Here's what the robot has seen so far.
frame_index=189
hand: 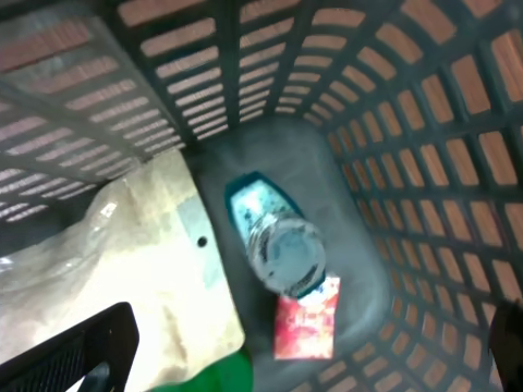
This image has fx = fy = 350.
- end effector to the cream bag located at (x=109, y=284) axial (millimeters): 108
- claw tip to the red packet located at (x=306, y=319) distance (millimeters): 218
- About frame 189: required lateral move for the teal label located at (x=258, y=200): left
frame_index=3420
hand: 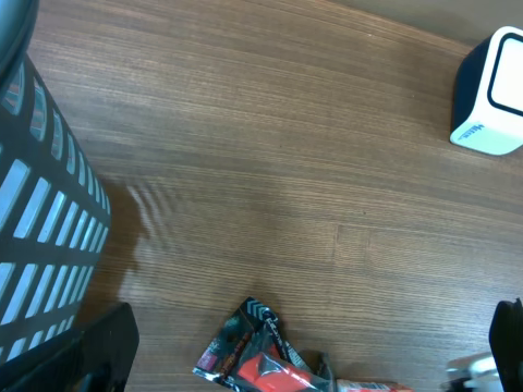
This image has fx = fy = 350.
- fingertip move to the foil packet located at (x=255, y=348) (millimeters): 53 to the left, then 186 down, then 150 forward
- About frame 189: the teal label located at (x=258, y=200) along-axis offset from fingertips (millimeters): 98
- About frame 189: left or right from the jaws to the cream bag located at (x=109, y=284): left
